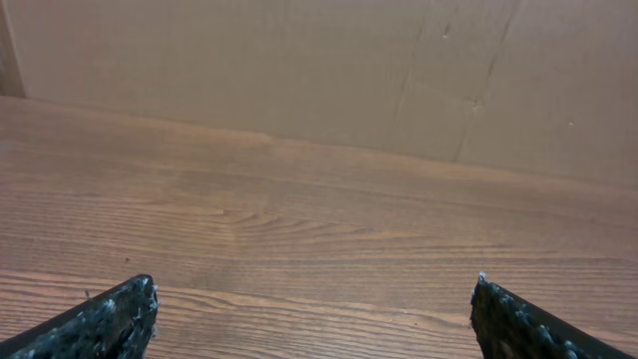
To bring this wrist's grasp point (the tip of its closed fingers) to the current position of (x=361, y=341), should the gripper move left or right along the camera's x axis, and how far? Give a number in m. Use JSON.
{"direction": "right", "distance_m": 0.036}

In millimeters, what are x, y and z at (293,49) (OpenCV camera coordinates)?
(-46, -225, 554)

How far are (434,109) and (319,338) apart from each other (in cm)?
48.0

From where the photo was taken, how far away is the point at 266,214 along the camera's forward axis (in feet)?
1.328

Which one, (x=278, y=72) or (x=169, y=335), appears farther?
(x=278, y=72)

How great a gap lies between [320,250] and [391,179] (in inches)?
9.05

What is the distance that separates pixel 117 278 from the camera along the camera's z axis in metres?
0.288

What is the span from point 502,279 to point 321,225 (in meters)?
0.219

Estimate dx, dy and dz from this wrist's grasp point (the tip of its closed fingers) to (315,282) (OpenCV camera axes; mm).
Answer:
(-4, 68, 227)

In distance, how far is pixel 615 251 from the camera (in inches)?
18.06

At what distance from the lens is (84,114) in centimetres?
57.0

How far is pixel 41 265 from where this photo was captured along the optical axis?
288mm

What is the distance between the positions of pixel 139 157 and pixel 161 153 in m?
0.032

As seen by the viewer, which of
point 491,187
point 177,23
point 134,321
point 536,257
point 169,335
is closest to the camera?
point 134,321

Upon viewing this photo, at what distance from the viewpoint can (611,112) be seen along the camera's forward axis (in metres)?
0.614

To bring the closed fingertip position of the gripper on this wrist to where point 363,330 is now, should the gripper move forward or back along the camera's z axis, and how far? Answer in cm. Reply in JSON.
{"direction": "forward", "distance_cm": 18.8}

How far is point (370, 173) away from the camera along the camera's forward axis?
0.550 meters

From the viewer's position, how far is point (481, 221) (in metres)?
0.473

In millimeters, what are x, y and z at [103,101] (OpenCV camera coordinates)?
(-400, -146, 591)

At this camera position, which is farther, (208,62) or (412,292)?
(208,62)

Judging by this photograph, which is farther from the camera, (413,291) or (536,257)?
(536,257)

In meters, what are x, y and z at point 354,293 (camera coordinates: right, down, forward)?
(0.033, 0.111, 0.319)

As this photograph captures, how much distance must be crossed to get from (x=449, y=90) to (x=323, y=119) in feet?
0.774

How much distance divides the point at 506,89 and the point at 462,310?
1.474 feet

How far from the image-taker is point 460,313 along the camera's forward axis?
318 millimetres

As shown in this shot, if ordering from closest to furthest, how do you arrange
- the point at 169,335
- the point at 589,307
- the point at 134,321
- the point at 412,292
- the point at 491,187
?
the point at 134,321 < the point at 169,335 < the point at 412,292 < the point at 589,307 < the point at 491,187

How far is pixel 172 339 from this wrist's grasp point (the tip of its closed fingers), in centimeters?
21.2
